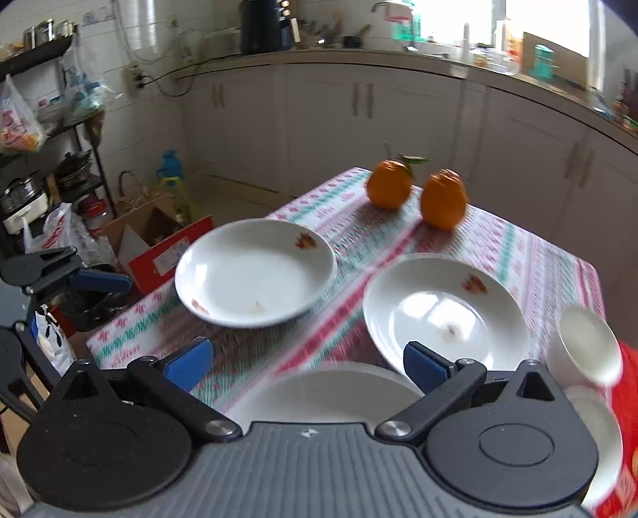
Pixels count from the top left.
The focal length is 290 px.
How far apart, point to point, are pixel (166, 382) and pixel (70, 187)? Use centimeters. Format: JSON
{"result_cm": 158.2}
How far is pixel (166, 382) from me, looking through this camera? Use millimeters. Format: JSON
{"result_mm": 77}
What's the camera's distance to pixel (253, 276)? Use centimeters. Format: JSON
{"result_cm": 35.8}
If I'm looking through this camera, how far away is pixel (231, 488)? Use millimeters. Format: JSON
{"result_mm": 39}
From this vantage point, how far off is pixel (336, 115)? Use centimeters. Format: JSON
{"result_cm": 110.5}
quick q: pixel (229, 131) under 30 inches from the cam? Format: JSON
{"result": false}
